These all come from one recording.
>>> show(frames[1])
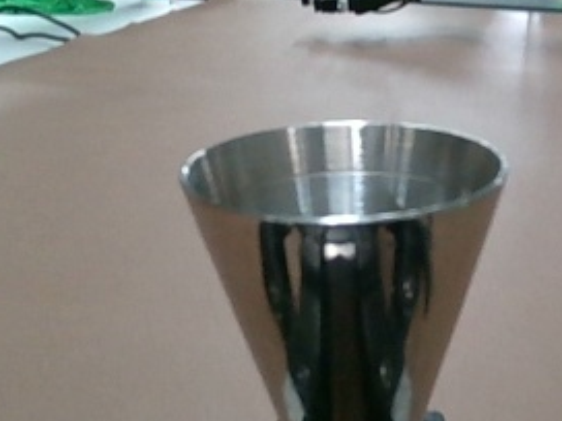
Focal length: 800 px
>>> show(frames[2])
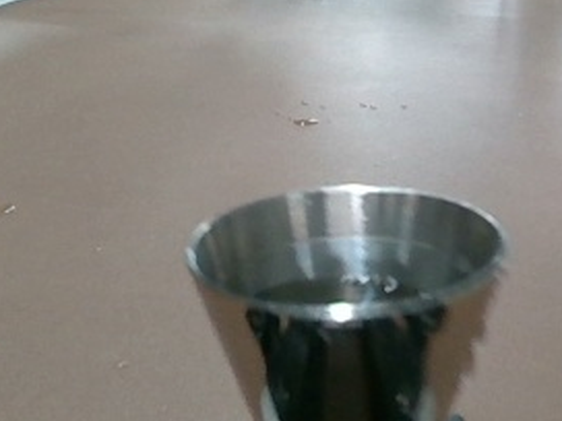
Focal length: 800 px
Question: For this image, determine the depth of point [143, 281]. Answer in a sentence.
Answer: Seen from the camera, point [143, 281] lies at a depth of 35.7 cm.

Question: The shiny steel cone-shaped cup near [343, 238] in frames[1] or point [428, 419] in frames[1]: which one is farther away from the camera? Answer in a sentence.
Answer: Of the shiny steel cone-shaped cup near [343, 238] in frames[1] and point [428, 419] in frames[1], the one with the larger depth is point [428, 419] in frames[1].

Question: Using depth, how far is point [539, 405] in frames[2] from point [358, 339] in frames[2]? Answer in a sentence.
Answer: The segment joining point [539, 405] in frames[2] and point [358, 339] in frames[2] has a length of 19.2 cm.

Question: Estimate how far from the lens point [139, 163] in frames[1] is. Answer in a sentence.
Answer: Looking through the camera, point [139, 163] in frames[1] is about 57.0 cm away.

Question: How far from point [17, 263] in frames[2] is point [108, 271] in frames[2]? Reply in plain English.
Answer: Straight-line distance, point [108, 271] in frames[2] to point [17, 263] in frames[2]: 4.1 cm.

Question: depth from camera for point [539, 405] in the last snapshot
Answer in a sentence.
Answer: Point [539, 405] in the last snapshot has a depth from the camera of 27.1 cm.

